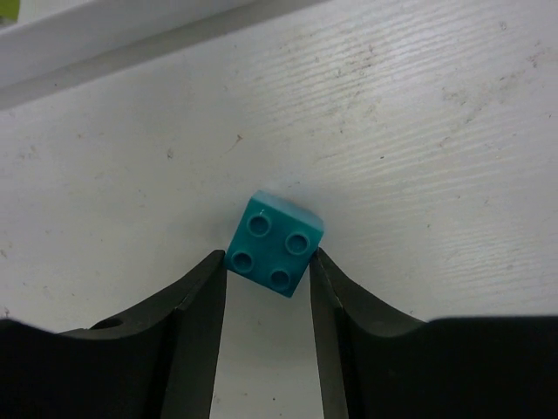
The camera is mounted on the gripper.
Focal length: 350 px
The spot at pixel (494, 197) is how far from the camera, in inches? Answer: It's roughly 5.7 inches from the lens.
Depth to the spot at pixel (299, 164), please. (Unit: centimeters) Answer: It's about 15.1 centimeters away.
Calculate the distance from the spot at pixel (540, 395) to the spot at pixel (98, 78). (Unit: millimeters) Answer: approx 178 millimeters
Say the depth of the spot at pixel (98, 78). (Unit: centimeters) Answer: Around 15.2 centimeters.
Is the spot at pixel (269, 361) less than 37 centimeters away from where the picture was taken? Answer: Yes
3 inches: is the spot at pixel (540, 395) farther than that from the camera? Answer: No
